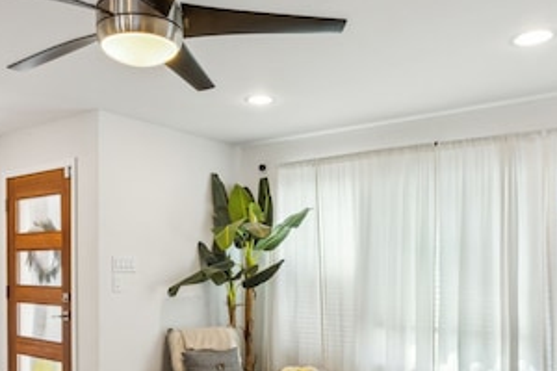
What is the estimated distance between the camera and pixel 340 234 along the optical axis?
182 inches

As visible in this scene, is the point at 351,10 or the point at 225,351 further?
the point at 225,351

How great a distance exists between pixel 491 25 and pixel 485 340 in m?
2.18

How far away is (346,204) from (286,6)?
2418 millimetres

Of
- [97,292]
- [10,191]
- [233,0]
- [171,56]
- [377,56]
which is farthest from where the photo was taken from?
[10,191]

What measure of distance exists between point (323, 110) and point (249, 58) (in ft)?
4.02

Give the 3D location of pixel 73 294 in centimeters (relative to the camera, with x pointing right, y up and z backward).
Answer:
(-156, -82, -389)

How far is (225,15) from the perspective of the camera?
1942 millimetres

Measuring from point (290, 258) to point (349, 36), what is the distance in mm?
2466

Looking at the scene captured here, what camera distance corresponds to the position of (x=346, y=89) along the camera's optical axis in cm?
367

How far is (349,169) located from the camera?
15.2ft

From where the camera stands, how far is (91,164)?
3.92 meters

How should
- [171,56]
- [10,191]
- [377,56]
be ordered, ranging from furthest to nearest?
[10,191], [377,56], [171,56]

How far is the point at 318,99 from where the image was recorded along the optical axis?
12.7 feet

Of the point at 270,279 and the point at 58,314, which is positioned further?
the point at 270,279

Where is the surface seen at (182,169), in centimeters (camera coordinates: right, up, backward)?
(-83, 12, -464)

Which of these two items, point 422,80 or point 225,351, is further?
point 225,351

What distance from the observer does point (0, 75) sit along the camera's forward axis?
10.3 feet

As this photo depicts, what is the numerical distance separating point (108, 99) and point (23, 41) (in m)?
1.03

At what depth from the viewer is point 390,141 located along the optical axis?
178 inches

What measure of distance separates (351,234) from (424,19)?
223cm

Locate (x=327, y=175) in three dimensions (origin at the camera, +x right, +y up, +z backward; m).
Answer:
(0.40, 0.06, -4.74)

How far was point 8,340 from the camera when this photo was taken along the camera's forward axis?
4365 millimetres
